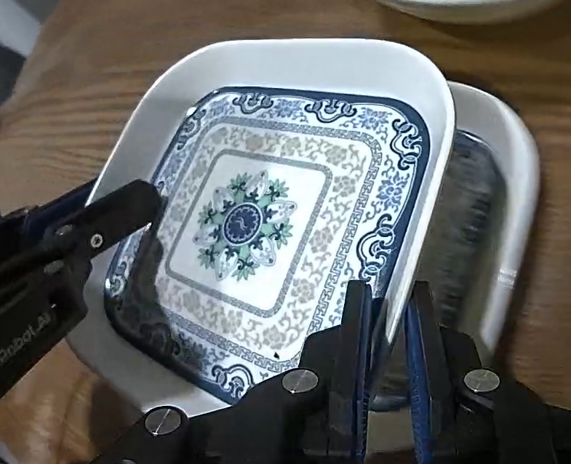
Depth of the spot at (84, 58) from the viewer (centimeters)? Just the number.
35.1
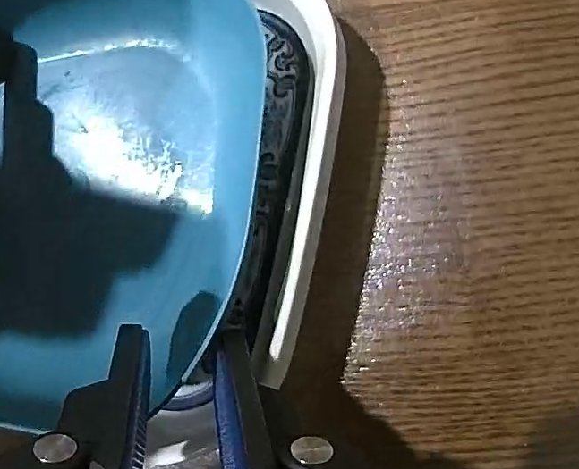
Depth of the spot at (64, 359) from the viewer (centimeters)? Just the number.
14.4
